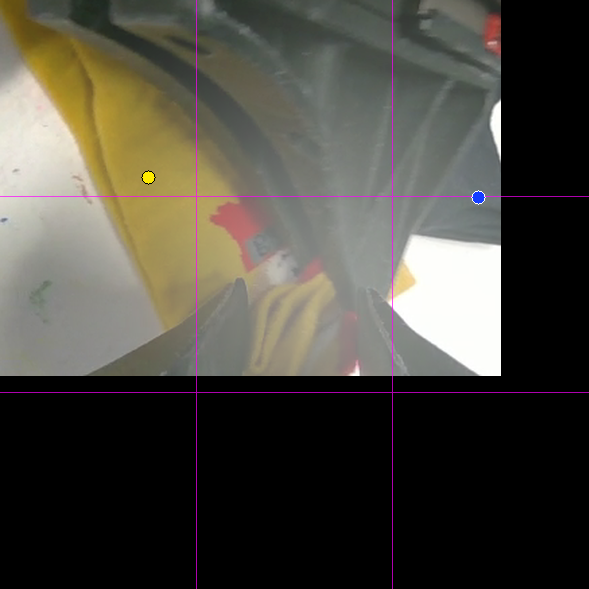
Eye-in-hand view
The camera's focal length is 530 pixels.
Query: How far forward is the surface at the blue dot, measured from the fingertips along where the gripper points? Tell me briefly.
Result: 77 millimetres.
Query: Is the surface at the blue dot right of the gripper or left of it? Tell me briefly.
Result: Going by the photo, right.
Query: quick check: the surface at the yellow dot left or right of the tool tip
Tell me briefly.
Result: Left, as far as I can tell.
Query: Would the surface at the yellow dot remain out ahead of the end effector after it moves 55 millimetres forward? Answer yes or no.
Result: No
